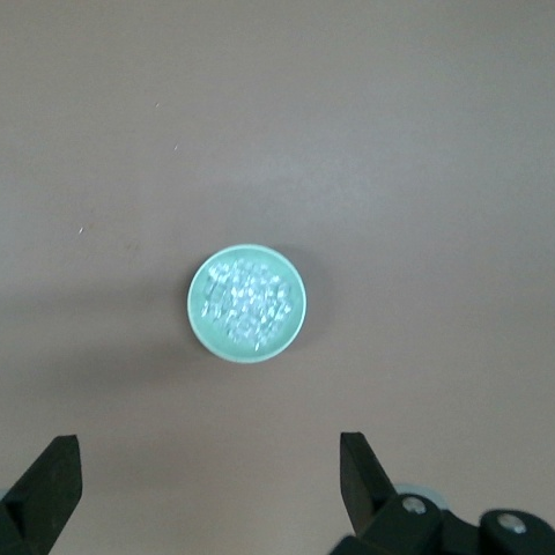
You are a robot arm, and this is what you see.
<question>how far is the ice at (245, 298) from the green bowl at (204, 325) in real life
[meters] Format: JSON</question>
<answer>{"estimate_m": 0.059}</answer>
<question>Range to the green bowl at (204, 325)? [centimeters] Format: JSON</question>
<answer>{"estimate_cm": 53.1}</answer>
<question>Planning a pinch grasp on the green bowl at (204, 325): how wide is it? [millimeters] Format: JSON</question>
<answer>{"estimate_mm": 139}</answer>
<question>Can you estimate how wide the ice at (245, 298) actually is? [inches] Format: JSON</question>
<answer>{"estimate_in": 4.4}</answer>
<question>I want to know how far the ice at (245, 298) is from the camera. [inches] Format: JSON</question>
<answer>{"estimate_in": 21.1}</answer>
